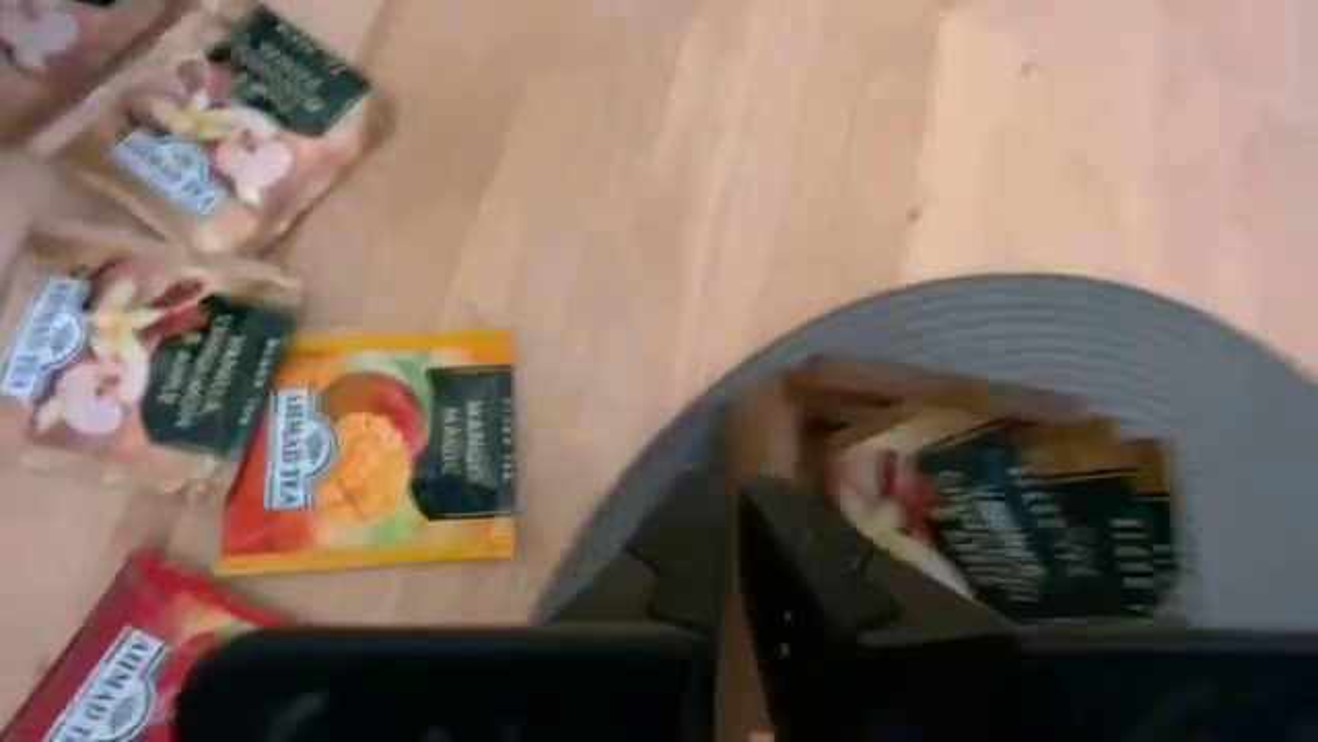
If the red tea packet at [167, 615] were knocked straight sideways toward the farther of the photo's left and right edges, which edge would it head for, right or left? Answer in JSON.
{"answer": "right"}
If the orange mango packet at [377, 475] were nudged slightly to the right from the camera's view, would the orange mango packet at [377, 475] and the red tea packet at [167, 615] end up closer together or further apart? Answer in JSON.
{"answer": "further apart"}
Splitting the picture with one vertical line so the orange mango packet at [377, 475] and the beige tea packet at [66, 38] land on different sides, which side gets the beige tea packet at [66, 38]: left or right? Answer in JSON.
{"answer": "left"}
